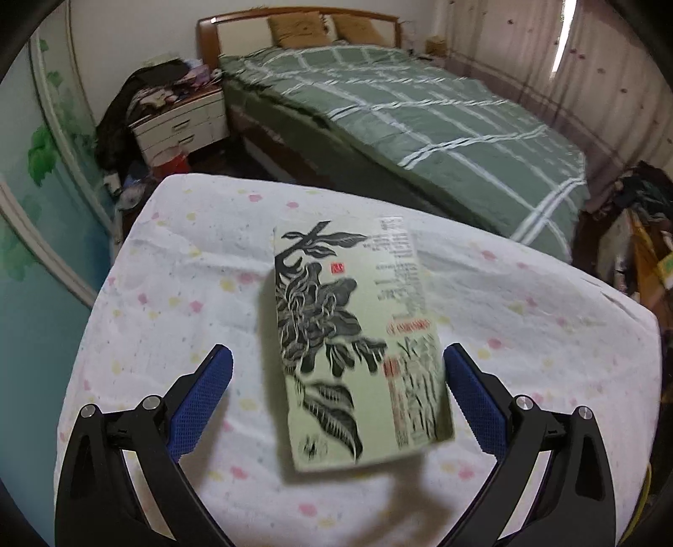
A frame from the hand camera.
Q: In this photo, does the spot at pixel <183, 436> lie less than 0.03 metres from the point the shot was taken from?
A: nope
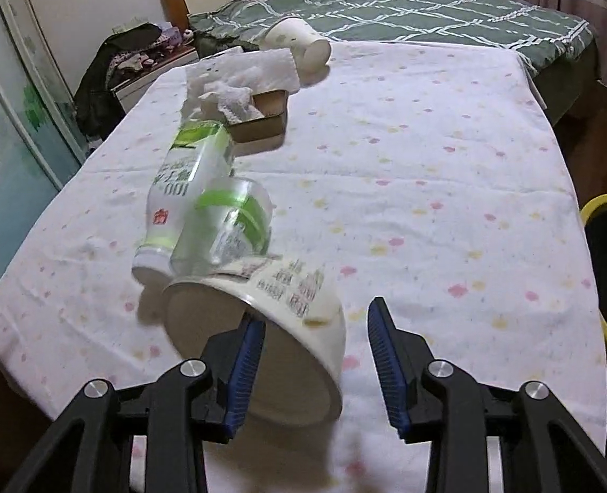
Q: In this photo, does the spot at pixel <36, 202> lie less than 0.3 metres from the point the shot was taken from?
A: nope
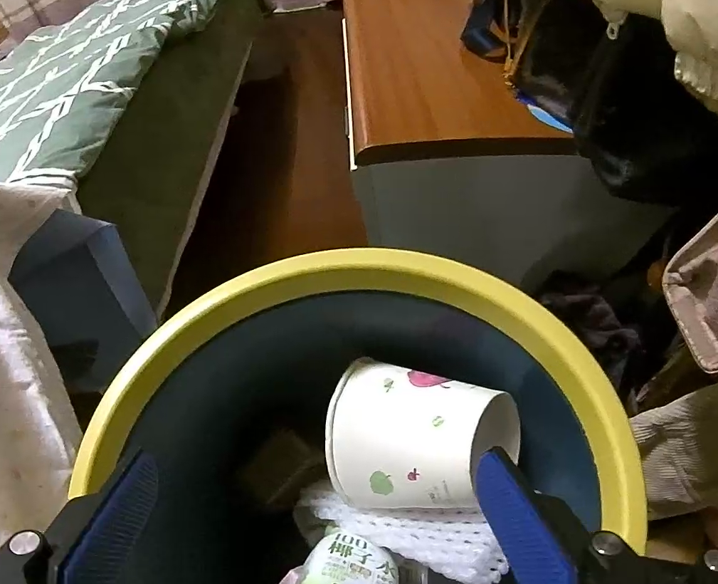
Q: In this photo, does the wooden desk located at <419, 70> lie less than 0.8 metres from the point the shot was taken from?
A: yep
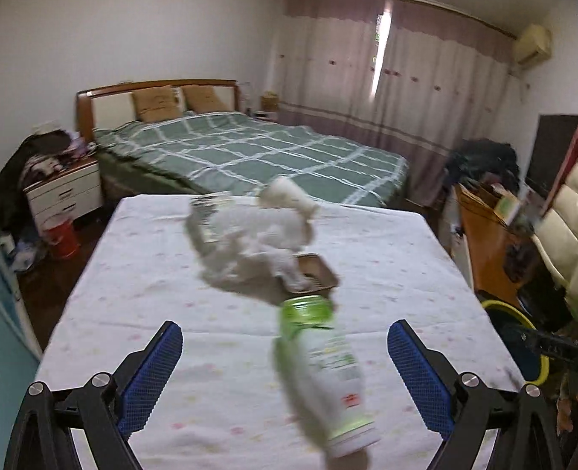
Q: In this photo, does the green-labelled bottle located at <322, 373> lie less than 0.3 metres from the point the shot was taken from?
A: yep
